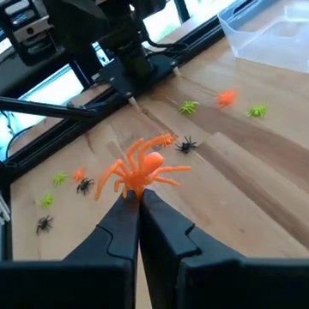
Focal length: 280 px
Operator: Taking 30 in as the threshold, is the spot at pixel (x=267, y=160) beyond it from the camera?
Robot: Nope.
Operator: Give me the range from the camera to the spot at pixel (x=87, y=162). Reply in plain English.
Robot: The z-distance from the camera to the spot at pixel (x=87, y=162) is 19 in.
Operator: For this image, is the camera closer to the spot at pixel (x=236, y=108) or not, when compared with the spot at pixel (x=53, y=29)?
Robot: Nope.
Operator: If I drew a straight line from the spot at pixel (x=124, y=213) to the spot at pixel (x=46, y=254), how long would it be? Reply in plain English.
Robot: In the real scene, the spot at pixel (x=124, y=213) and the spot at pixel (x=46, y=254) are separated by 14 in, point to point.
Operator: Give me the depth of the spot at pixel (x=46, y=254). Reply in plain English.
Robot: The distance between the camera and the spot at pixel (x=46, y=254) comes out to 15 in.
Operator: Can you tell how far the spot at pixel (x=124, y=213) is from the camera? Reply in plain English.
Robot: From the viewpoint of this photo, the spot at pixel (x=124, y=213) is 3 in away.
